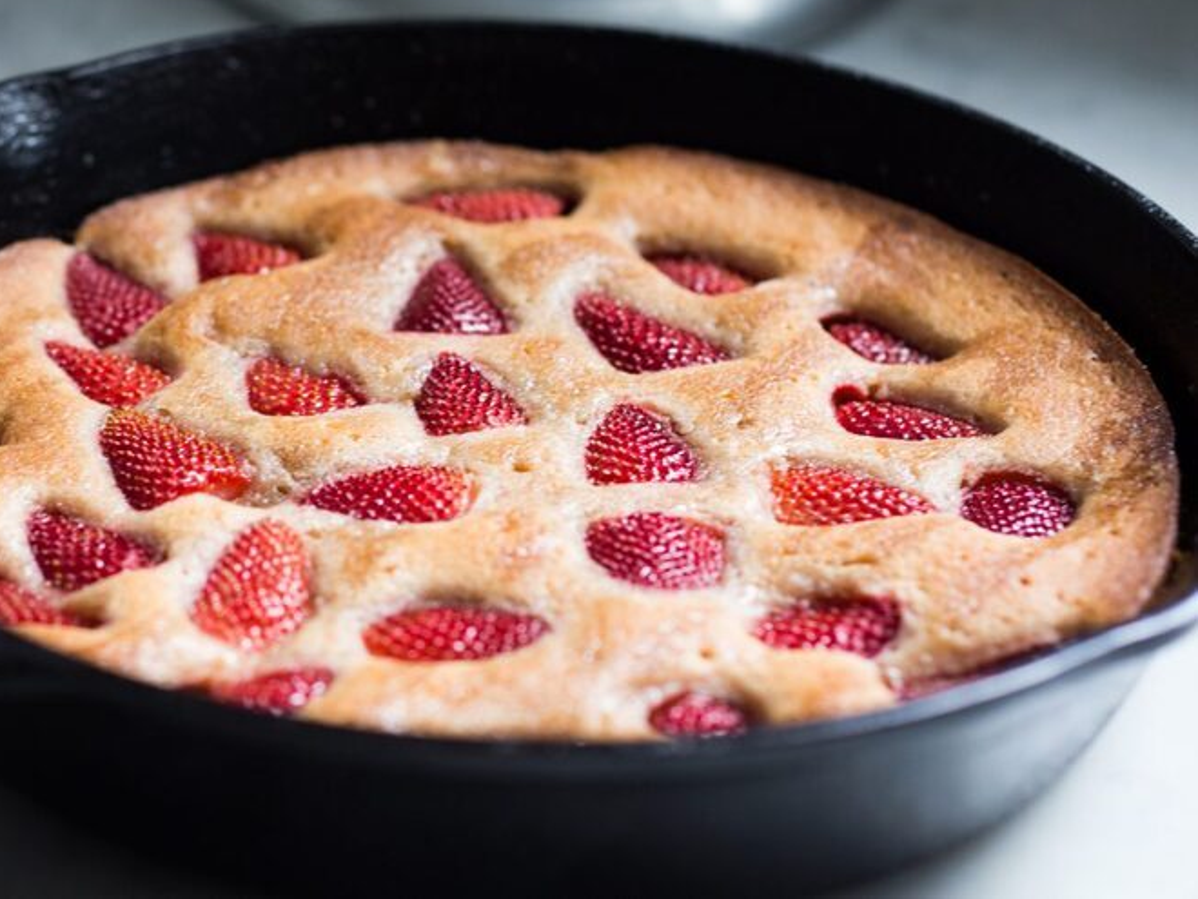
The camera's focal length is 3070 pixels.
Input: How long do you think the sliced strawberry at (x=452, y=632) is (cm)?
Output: 3.2 centimeters
